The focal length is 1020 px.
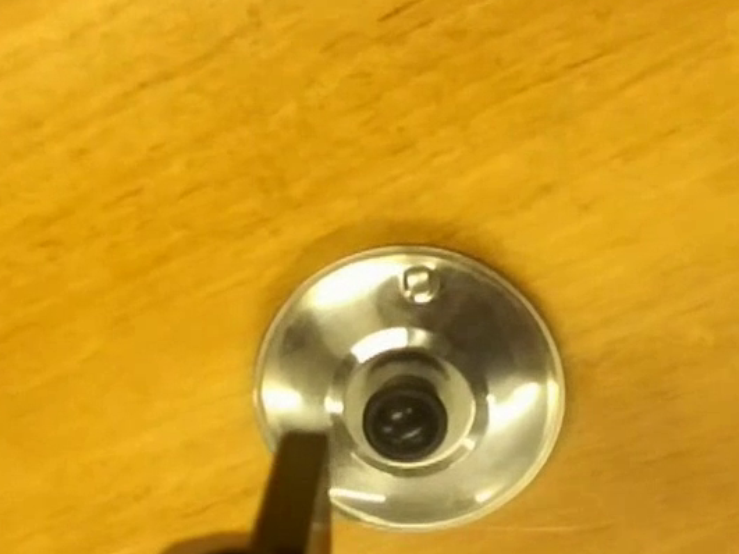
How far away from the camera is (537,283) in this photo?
300mm

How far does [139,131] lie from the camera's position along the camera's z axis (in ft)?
0.976

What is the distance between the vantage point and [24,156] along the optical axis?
302 mm

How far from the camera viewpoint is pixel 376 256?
29.3cm

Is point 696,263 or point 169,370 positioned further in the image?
point 169,370

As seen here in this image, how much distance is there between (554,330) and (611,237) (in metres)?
0.033

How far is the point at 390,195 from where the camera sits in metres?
0.296

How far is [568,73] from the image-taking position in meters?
0.282

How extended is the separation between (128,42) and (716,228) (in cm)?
17.3

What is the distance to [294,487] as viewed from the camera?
13.5cm

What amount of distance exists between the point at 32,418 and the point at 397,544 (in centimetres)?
12.3

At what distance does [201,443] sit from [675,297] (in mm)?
154

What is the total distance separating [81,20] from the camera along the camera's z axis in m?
0.290

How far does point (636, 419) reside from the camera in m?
0.311

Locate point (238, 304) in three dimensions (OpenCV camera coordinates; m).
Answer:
(-0.039, 0.008, 0.310)

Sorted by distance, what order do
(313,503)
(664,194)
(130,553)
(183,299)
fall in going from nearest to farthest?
(313,503)
(664,194)
(183,299)
(130,553)

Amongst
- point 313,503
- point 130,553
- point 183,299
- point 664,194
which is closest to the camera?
point 313,503

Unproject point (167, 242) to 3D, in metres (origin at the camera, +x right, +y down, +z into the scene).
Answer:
(-0.059, -0.010, 0.306)

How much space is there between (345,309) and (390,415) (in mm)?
34

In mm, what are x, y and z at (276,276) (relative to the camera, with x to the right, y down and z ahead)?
(-27, 0, 306)

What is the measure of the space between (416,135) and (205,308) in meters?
0.082

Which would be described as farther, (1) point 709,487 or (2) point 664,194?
(1) point 709,487
